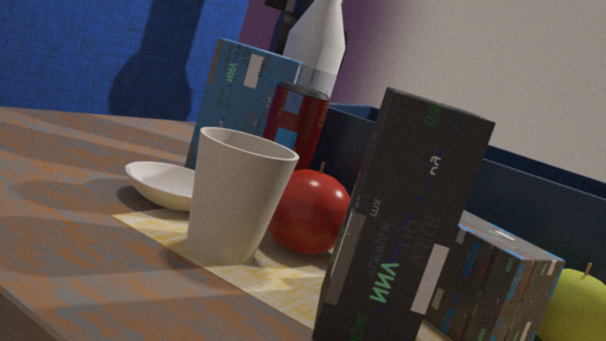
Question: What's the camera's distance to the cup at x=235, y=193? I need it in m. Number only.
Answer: 0.408

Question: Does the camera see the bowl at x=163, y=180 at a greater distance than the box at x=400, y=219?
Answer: Yes.

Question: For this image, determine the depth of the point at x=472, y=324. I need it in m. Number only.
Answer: 0.406

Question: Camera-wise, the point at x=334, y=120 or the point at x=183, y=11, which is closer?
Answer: point at x=334, y=120

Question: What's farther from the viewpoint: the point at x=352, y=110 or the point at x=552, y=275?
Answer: point at x=352, y=110

